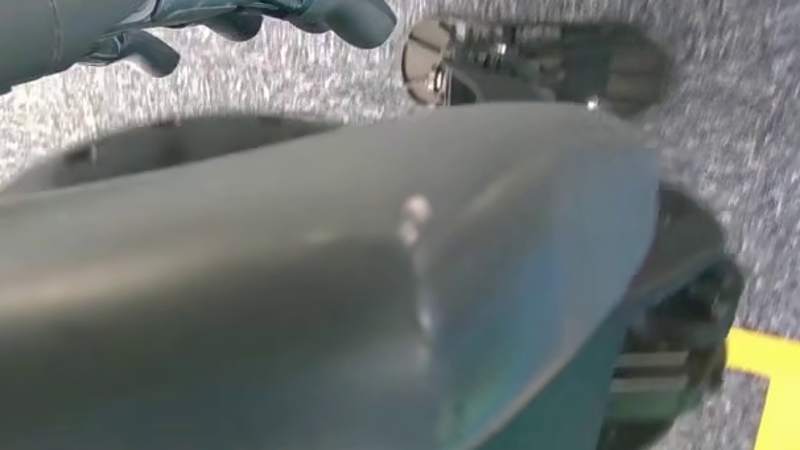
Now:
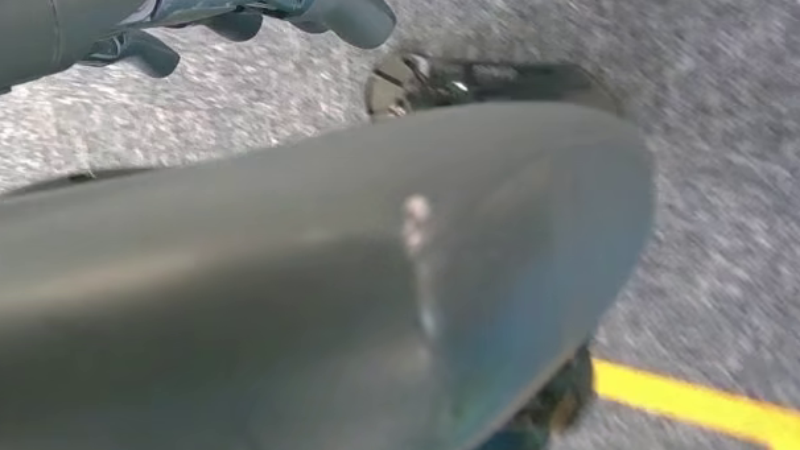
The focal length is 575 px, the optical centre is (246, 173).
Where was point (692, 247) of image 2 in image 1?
out of view
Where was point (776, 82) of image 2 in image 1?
out of view
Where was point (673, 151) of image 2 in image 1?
out of view
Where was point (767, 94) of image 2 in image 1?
out of view
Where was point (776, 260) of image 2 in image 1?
out of view
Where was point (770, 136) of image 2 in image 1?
out of view
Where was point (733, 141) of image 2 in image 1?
out of view
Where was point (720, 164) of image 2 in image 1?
out of view
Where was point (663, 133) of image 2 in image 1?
out of view
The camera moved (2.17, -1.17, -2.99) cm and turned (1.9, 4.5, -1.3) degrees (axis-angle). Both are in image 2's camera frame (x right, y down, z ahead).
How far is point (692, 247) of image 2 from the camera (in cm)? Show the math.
Match in image 1: out of view, so can't triangulate
Estimated depth ~ 34.0 cm
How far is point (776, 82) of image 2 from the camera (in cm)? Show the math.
Match in image 1: out of view, so can't triangulate
Estimated depth ~ 29.6 cm
